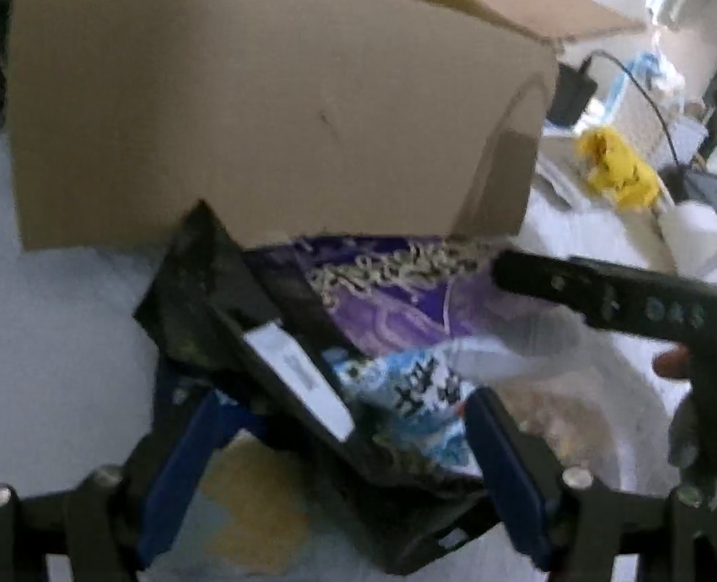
the open cardboard box at x=269, y=102 camera depth:
5.6 inches
the blue-white bag at x=411, y=400 camera depth:
5.5 inches
the black packet at x=275, y=367 camera depth:
4.3 inches
the purple packet at x=397, y=285 camera depth:
6.8 inches
the spot at pixel x=50, y=372 camera depth:
5.1 inches
the spot at pixel x=132, y=114 camera depth:
4.8 inches
the spot at pixel x=537, y=572 z-depth:
5.1 inches
